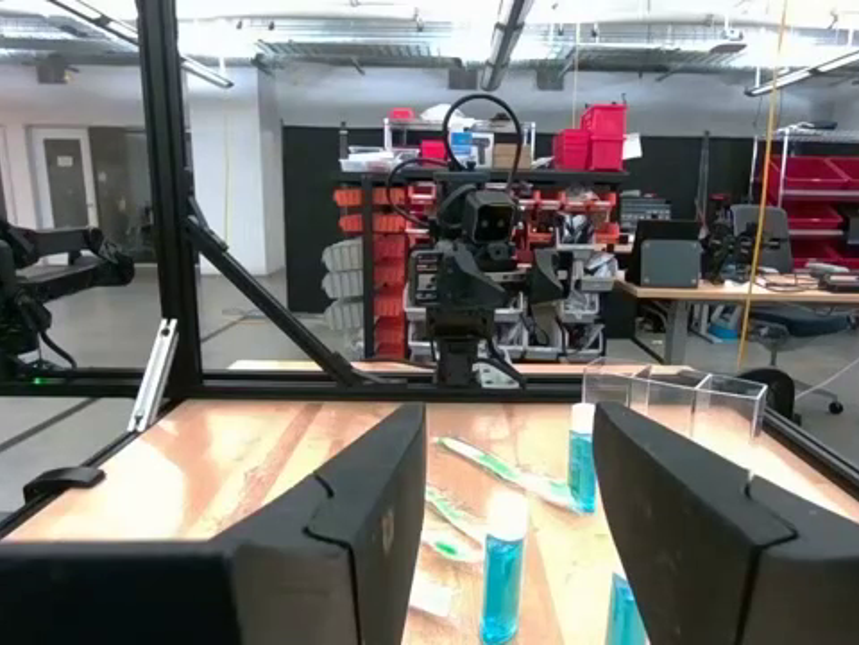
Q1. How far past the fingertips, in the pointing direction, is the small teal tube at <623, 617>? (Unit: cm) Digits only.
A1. 13

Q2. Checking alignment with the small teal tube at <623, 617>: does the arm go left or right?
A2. right

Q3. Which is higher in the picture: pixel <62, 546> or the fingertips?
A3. the fingertips

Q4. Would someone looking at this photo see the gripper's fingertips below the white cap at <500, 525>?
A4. no

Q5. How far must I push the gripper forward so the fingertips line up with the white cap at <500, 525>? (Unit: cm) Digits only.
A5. 17

